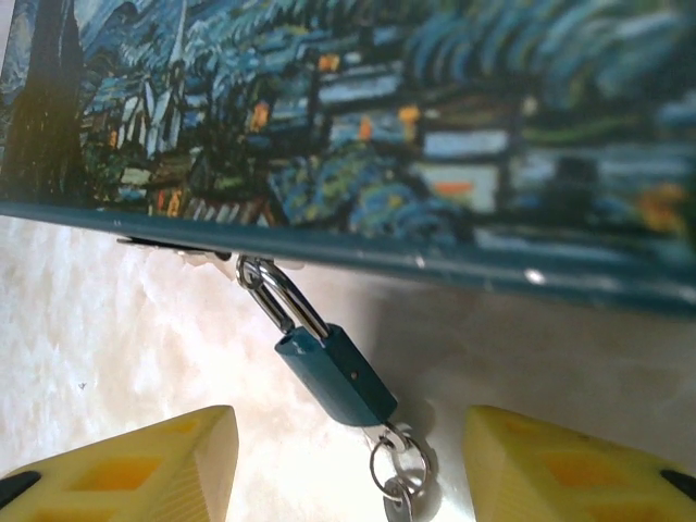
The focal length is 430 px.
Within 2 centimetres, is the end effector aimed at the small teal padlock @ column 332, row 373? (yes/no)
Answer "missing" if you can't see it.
Yes
